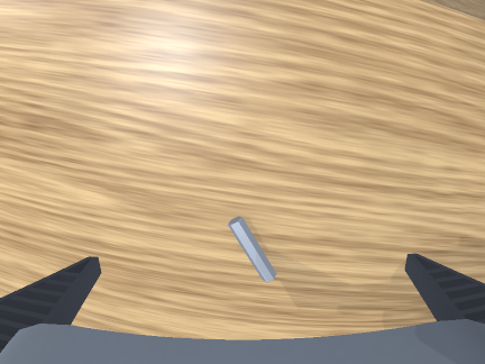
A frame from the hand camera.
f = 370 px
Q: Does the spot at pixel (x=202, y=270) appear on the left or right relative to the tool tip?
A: left
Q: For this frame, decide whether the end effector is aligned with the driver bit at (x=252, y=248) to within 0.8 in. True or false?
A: false
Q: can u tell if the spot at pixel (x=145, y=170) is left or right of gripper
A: left
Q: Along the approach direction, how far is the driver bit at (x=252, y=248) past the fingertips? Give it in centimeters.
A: 6.9 cm
